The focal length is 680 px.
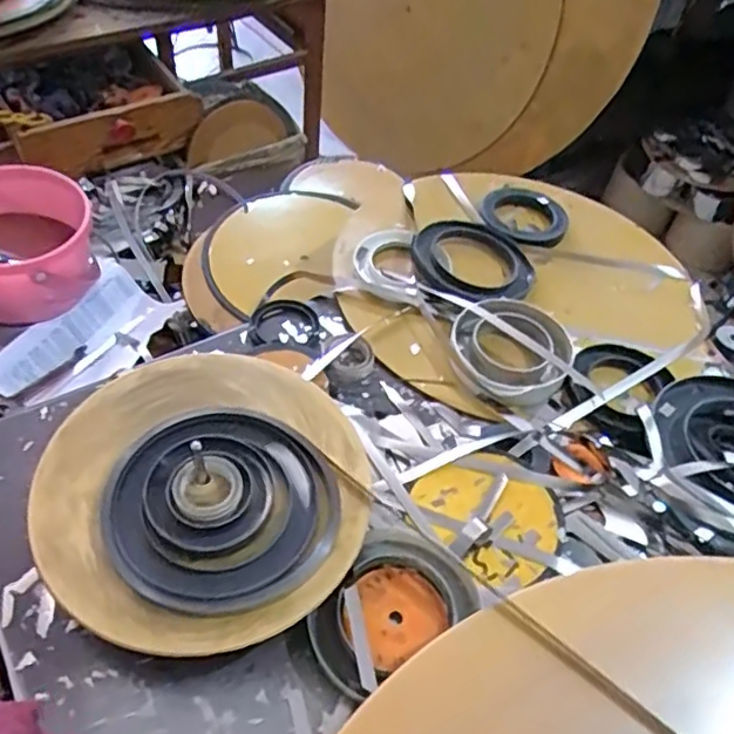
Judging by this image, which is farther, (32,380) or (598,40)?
(598,40)

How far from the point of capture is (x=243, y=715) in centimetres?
53.2

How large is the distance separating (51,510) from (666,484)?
565 millimetres

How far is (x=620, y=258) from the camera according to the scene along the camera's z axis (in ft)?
3.12

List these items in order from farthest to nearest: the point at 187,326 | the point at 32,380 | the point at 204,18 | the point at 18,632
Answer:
the point at 204,18, the point at 187,326, the point at 32,380, the point at 18,632

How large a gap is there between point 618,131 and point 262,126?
1.20 metres

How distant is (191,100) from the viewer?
1.20 meters

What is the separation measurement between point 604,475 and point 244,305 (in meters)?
0.55

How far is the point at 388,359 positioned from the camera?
0.79m

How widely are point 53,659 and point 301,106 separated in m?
1.46

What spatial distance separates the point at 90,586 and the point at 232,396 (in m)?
0.21

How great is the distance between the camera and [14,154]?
1.16 m

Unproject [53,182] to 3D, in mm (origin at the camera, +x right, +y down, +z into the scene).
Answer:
(-467, -275, 987)

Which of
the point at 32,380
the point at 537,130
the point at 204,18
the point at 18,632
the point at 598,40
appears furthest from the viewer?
the point at 537,130

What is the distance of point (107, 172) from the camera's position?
117.9cm

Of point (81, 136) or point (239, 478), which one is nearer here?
point (239, 478)

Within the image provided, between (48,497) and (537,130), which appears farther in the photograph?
(537,130)

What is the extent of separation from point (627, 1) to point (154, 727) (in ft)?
6.22

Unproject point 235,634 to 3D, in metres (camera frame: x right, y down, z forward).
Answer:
(-0.101, 0.204, 0.519)

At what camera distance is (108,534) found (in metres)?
0.56

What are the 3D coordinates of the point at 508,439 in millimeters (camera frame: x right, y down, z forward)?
(143, 73, 705)

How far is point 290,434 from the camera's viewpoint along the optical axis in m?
0.63

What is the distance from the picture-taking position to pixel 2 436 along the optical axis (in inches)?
26.04
